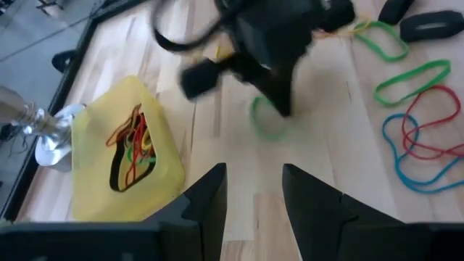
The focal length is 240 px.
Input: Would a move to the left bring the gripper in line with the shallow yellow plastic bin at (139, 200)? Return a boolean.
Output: true
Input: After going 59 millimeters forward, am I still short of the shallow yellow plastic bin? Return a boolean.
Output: true
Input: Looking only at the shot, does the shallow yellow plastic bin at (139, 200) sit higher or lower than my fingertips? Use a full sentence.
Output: The shallow yellow plastic bin at (139, 200) is lower in the shot.
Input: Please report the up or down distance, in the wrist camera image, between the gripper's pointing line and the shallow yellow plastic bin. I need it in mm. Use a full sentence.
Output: In the gripper frame, the vertical correction needed to align with the shallow yellow plastic bin is 113 millimeters down.
